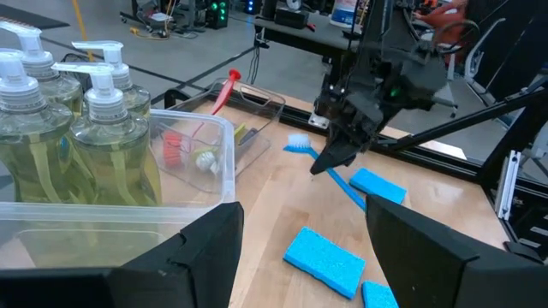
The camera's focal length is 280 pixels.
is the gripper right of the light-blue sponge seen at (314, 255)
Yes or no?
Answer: No.
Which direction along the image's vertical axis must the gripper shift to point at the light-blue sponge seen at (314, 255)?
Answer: down
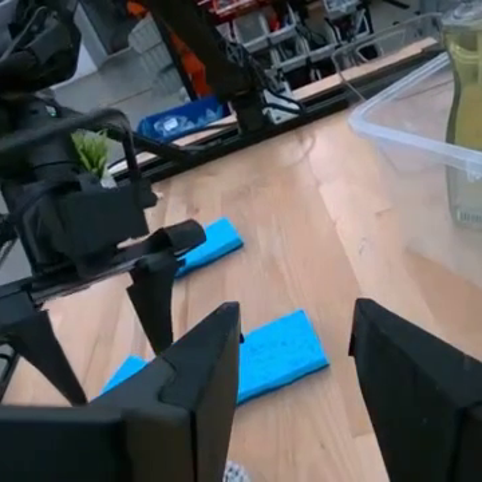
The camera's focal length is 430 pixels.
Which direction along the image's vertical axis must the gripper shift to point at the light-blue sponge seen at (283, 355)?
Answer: down
